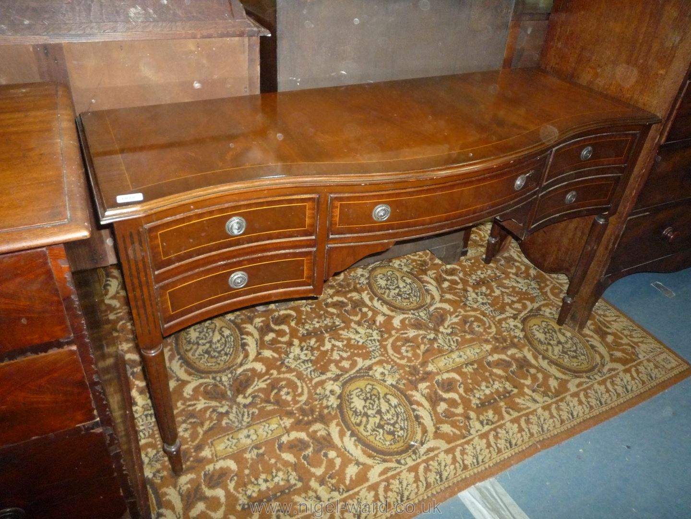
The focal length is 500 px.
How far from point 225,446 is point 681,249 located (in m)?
2.30

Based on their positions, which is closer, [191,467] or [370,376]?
[191,467]

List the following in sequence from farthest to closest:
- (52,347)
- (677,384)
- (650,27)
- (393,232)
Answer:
(677,384) → (650,27) → (393,232) → (52,347)

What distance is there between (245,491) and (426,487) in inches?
24.1

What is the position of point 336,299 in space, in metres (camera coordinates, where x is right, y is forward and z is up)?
(-0.04, 2.44, -0.19)

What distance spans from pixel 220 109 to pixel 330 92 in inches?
16.7

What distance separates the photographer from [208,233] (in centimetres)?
126

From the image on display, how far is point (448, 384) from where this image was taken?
6.77 feet

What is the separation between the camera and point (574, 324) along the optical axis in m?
2.44

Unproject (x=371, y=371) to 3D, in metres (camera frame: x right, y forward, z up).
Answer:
(0.11, 2.09, -0.47)

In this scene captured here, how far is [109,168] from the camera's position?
119 cm

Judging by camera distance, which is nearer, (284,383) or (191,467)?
(191,467)

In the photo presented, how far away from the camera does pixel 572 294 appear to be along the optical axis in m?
2.31

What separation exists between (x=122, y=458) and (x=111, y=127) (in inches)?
34.4

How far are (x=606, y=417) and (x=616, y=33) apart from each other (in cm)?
153

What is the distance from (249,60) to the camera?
5.47 feet

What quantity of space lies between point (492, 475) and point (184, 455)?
3.57 feet

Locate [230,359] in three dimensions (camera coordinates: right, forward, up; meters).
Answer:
(-0.49, 2.09, -0.42)

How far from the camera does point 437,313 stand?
241 centimetres

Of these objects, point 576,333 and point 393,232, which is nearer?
point 393,232

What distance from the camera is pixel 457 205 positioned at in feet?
4.98

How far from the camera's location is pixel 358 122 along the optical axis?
1.57 m

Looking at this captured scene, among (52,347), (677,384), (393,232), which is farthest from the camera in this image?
(677,384)
